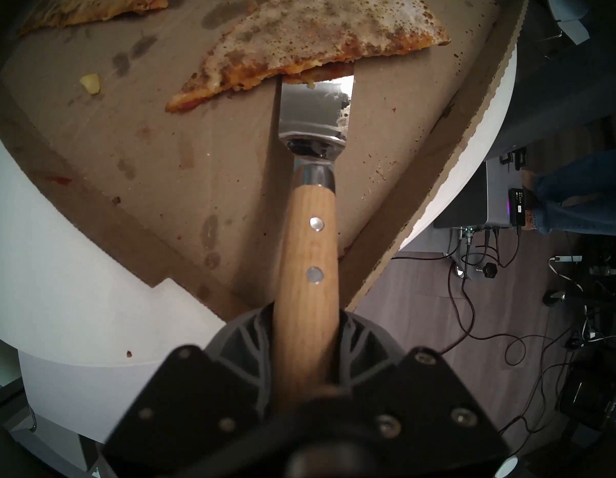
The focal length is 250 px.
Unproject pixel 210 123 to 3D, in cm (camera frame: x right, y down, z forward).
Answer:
(-6.5, -7.7, 16.0)

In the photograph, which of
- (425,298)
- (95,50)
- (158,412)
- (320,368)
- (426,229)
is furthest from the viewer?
(425,298)

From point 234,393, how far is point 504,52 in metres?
0.258

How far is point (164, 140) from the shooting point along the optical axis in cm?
15.6

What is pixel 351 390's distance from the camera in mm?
67

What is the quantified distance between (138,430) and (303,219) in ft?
0.332

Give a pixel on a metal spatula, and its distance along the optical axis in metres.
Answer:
(307, 235), 0.119 metres

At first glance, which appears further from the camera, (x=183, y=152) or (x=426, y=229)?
(x=426, y=229)

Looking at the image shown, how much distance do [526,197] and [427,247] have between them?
0.684 meters

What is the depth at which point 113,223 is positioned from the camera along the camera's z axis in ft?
0.439

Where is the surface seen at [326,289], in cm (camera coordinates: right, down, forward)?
(0.8, 2.2, 10.9)

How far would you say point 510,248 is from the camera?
41.29 inches

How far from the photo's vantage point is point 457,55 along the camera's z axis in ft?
0.608

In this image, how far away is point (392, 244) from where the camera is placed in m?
0.132

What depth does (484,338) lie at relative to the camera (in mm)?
1018

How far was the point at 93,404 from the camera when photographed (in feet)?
0.682

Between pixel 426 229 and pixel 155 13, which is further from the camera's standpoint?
pixel 426 229

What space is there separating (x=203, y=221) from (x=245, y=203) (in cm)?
3.0
